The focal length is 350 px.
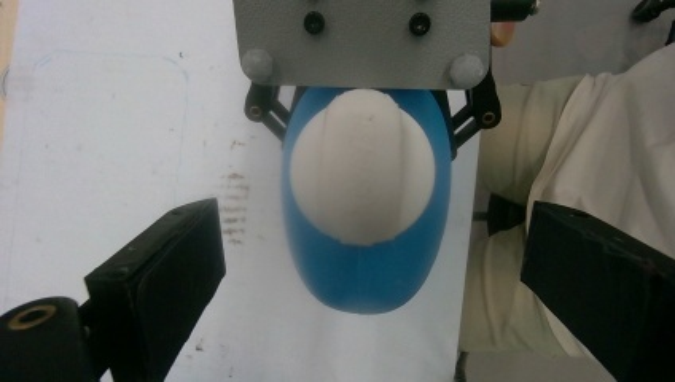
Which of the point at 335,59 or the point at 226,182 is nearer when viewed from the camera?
the point at 335,59

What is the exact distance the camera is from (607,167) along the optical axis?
0.38m

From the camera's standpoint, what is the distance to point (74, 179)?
36.1 centimetres

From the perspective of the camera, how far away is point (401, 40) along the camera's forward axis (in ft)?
0.33

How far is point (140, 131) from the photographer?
354mm

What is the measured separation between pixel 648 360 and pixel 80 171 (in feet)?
1.46

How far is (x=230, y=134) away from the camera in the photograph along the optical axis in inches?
13.67

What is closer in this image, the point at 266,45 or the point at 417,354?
the point at 266,45

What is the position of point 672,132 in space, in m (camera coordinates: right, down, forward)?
(0.327, -0.056, 0.333)

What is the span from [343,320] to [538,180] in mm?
303

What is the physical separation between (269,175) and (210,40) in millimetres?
151

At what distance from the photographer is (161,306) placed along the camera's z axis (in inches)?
2.75

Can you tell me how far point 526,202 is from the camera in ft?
1.62

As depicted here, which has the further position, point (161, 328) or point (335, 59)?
point (335, 59)

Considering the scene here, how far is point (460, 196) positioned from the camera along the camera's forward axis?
333 millimetres

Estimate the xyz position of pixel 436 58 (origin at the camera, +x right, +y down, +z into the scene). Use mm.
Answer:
(31, -40, 105)

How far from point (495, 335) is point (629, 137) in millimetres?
278
